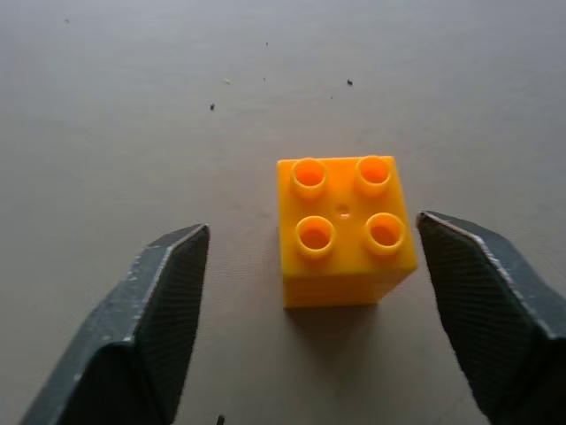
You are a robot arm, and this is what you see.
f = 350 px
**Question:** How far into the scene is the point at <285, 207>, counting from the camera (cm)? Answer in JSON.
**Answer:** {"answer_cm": 9.8}

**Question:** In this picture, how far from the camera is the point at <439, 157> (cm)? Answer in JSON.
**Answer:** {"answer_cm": 15.0}

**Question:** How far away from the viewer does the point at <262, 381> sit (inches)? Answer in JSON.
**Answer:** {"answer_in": 4.3}

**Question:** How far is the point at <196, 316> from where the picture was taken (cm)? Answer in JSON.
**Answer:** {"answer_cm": 8.9}

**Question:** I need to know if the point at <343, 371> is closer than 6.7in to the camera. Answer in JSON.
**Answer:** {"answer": true}

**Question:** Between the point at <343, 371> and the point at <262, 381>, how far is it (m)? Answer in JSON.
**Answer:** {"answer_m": 0.026}

